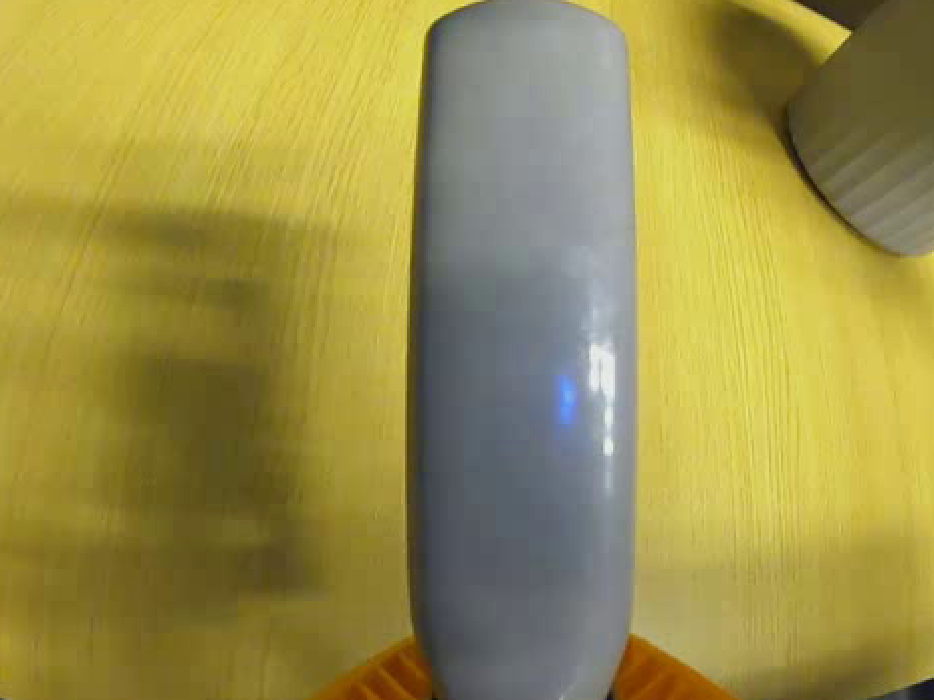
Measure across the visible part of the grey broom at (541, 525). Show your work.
Real size ≈ 3.7 cm
Edges: (412, 525), (634, 525)
Size in the image = 634 - 412 = 222 px
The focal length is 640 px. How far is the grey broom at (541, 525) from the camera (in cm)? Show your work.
Depth = focal length * real size / size in the image = 640 * 3.7 / 222 = 10.7 cm
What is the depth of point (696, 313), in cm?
31.0
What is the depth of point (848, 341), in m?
0.35
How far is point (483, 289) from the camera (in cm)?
10.2
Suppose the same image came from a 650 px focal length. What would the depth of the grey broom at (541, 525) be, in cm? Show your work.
Depth = focal length * real size / size in the image = 650 * 3.7 / 222 = 10.8 cm
